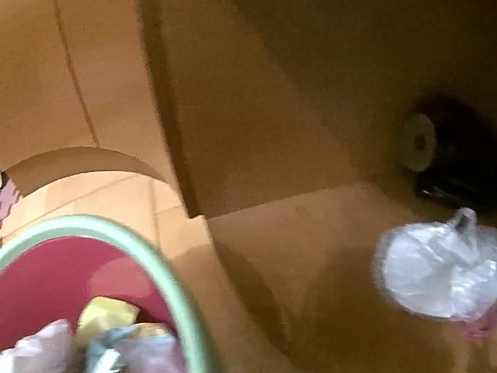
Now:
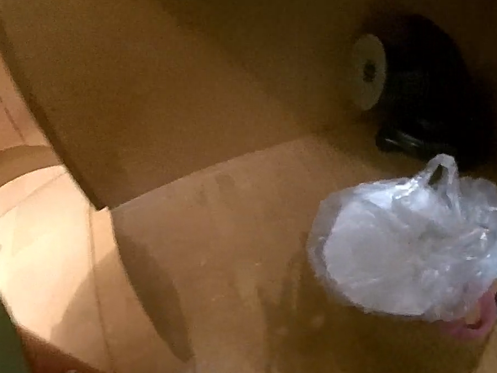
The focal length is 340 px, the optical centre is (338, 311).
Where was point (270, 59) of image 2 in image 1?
[349, 123]
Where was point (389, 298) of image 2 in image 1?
[427, 304]
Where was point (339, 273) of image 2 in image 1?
[393, 285]
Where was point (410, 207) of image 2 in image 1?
[442, 244]
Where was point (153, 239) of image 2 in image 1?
[247, 248]
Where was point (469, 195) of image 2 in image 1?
[483, 238]
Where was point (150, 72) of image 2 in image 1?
[265, 119]
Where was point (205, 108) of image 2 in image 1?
[296, 152]
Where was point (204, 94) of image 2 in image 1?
[298, 142]
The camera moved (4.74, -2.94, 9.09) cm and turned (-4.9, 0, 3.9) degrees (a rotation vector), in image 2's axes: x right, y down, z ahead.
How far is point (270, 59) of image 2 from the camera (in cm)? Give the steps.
Match in image 1: (349, 123)
Lens distortion: too large to triangulate
Depth by eye ≈ 19.7 cm
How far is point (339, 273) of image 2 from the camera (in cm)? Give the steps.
Match in image 1: (393, 285)
Lens distortion: small
With the camera's turn undone = (393, 285) rotated by (4.9, 0, -3.9) degrees = (391, 252)
Parallax in x = 391 - 339 = 52 px
Pixels from centre = 391 - 338 = 53 px
Depth = (focal length × move right - pixels from centre × move ahead) / parallax = (340 × 4.74 - 53 × 9.09) / 52 = (1611.6 - 481.77) / 52 = 1129.83 / 52 = 21.7 cm
